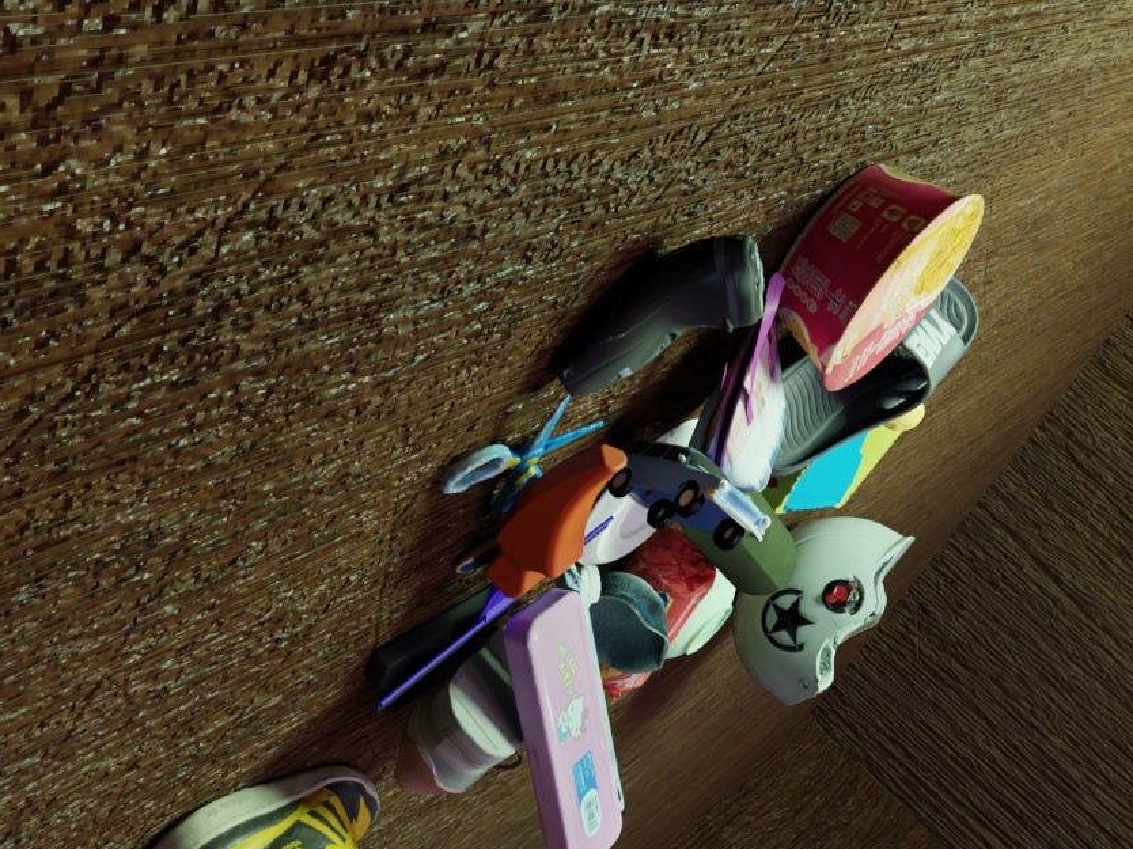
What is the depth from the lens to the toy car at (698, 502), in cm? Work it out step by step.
Edges: (641, 442), (760, 540)
Actual span across the line of sight ≈ 10.8 cm
Span in the image = sqrt((760 - 641)^2 + (540 - 442)^2) = 154 px
Focal length ≈ 1250 px
Depth = focal length * actual span / span in the image = 1250 * 10.8 / 154 = 87.7 cm
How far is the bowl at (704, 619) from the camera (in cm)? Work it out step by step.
Edges: (727, 579), (667, 658)
Actual span across the line of sight ≈ 10.1 cm
Span in the image = sqrt((727 - 667)^2 + (658 - 579)^2) = 99 px
Depth = focal length * actual span / span in the image = 1250 * 10.1 / 99 = 127.5 cm
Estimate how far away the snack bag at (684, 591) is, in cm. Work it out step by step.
Edges: (700, 550), (604, 690)
Actual span across the line of sight ≈ 15.8 cm
Span in the image = sqrt((700 - 604)^2 + (690 - 550)^2) = 170 px
Depth = focal length * actual span / span in the image = 1250 * 15.8 / 170 = 116.2 cm
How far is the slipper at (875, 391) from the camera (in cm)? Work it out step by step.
Edges: (960, 281), (774, 477)
Actual span across the line of sight ≈ 22.7 cm
Span in the image = sqrt((960 - 774)^2 + (477 - 281)^2) = 270 px
Depth = focal length * actual span / span in the image = 1250 * 22.7 / 270 = 105.1 cm
